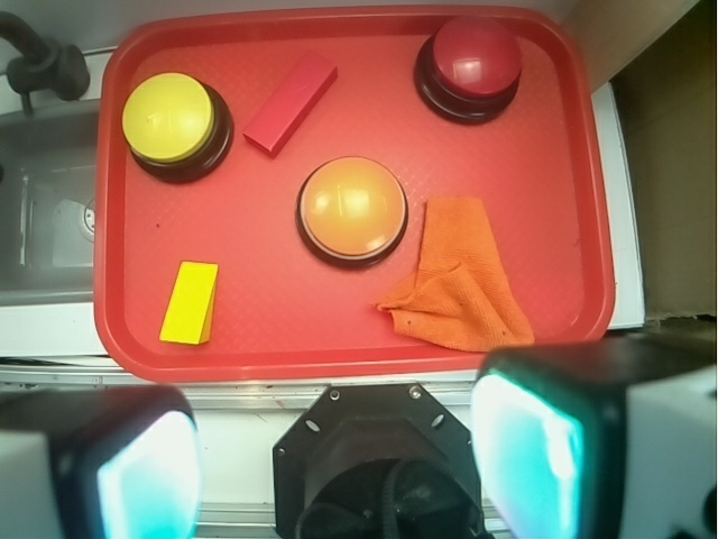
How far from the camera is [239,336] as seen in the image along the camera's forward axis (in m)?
0.290

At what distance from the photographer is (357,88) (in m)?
0.309

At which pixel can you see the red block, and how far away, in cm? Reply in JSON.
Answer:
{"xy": [290, 104], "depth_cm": 29.2}

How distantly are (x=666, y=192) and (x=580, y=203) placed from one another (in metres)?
0.079

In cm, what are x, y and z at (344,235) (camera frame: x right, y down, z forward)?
(0.3, -3.0, 27.8)

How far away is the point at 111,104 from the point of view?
0.961ft

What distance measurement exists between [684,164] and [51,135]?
53.7cm

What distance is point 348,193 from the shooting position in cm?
27.7

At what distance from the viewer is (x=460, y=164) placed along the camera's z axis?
30.5 centimetres

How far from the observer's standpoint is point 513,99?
0.312 metres

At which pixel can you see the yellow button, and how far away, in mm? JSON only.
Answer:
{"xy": [171, 117], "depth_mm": 271}

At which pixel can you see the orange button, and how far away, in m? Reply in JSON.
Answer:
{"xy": [351, 206], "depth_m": 0.276}

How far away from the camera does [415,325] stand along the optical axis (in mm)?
288

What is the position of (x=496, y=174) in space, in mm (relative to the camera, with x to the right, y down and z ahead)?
(130, -84, 306)

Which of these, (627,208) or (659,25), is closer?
(659,25)

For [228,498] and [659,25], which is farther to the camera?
[228,498]

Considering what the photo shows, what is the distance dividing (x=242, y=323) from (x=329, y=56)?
23.7 centimetres

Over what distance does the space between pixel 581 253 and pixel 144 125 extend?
0.366 m

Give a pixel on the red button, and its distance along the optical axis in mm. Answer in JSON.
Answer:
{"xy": [473, 58], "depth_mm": 278}

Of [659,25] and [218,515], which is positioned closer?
[659,25]

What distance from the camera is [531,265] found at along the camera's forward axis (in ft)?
0.987
